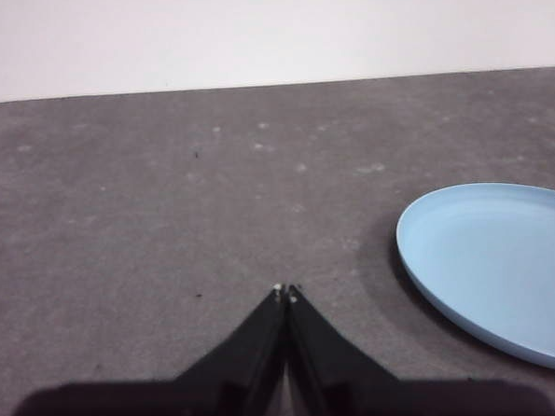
(1) Is the plate located at (502, 264) further away from the camera than the surface at (117, 79)?
Solution: no
(2) What's the depth of the surface at (38, 160) in this frame?
Solution: 50.7 centimeters
(3) Depth estimate for the surface at (161, 113), please.
Solution: 64.4 centimeters
(4) Can you tell if the surface at (319, 11) is closer to the camera than the surface at (228, 228)?
Solution: no
(5) Does the surface at (365, 226) appear closer to the camera than the surface at (478, 65) in this picture?
Solution: yes
(6) Determine the distance from the surface at (478, 65) to the plate located at (502, 264).
Solution: 62.8 centimeters
